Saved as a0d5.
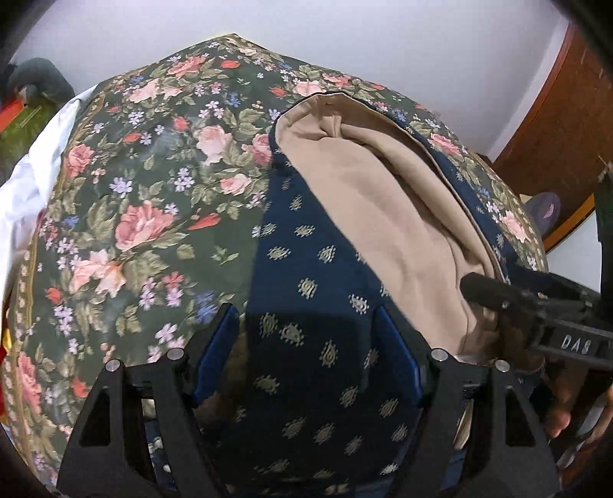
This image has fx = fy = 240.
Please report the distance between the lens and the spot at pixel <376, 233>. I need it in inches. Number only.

5.6

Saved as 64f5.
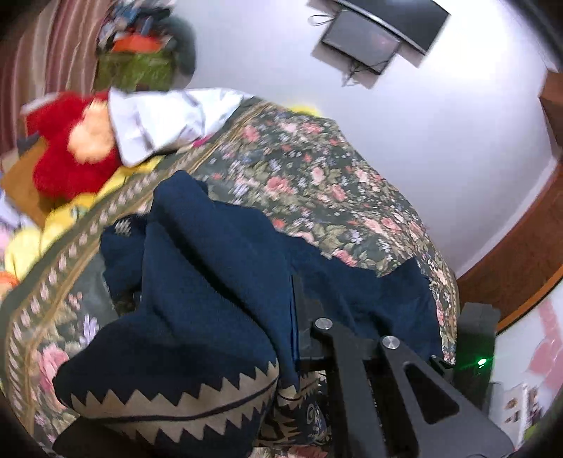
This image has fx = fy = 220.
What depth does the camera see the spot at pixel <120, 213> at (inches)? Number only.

7.9

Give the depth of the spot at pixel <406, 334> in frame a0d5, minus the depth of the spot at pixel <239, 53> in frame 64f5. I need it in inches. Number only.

-37.0

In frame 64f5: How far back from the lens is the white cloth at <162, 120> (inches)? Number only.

14.5

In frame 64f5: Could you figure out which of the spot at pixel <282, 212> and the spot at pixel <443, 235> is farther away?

spot at pixel <443, 235>

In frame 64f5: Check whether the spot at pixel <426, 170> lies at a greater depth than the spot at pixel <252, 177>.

Yes.

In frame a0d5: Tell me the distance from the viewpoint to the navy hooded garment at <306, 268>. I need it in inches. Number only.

4.9

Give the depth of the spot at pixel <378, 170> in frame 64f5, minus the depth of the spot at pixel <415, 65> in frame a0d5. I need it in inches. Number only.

19.0

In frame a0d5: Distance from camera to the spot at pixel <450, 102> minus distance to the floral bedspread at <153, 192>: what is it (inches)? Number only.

36.0

